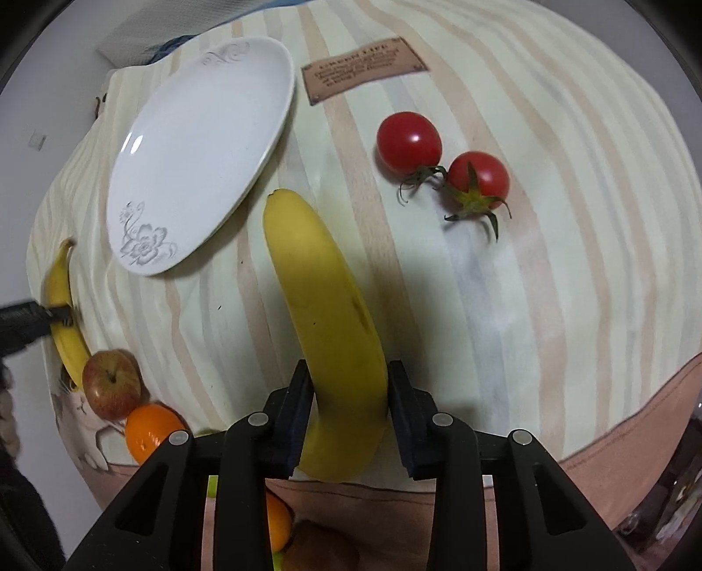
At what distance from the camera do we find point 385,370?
9.7cm

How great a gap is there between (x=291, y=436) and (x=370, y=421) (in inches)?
1.44

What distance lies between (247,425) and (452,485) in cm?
5.7

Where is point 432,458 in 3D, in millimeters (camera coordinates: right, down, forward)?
(22, 43, 61)

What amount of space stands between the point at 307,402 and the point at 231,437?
0.104 feet

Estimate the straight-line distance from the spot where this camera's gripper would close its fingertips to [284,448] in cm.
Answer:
6.7

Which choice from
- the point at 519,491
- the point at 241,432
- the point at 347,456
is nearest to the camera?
the point at 519,491

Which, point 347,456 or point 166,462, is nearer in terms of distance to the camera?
point 166,462

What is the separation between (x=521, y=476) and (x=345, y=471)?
0.261ft

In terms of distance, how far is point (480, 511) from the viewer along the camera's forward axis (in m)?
0.039

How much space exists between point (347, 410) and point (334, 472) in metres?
0.040

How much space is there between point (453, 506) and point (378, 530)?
14.0 cm

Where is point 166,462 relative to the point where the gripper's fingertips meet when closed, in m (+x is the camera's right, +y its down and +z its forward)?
(-0.049, 0.007, -0.080)

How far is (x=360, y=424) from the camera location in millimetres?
94

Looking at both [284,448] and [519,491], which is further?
[284,448]

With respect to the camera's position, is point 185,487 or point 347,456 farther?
point 347,456

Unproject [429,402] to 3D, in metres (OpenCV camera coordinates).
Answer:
(0.027, 0.035, 0.082)

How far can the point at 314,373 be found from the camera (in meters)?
0.095

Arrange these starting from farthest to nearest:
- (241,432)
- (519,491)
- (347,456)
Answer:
(347,456), (241,432), (519,491)

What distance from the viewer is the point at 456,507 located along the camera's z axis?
0.041 metres

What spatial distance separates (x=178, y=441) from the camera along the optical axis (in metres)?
0.058

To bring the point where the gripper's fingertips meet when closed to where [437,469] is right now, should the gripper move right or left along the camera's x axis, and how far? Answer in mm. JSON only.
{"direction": "right", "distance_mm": 23}

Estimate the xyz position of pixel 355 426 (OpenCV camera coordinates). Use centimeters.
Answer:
(0.2, 4.8, 9.4)

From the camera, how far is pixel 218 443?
0.063 metres

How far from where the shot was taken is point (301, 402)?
0.272 feet

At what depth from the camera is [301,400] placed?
8.4 centimetres
